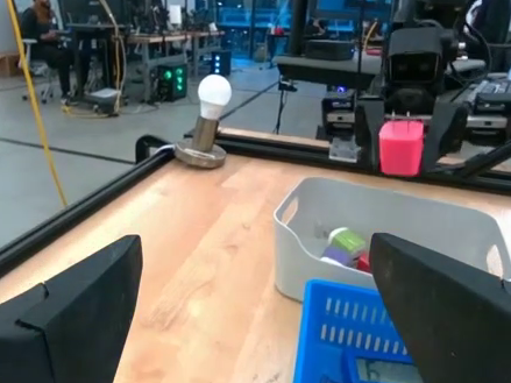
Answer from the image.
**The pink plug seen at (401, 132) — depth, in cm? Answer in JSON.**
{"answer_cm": 34.1}

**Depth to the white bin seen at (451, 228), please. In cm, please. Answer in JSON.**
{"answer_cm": 39.1}

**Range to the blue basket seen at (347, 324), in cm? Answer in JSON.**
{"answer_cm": 30.3}

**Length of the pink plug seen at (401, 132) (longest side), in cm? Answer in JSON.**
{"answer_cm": 5.4}

